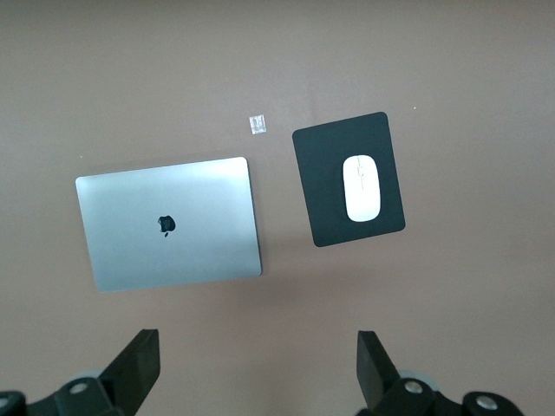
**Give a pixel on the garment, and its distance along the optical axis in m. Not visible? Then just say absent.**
absent

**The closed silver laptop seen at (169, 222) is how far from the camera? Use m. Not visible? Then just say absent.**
roughly 0.585 metres

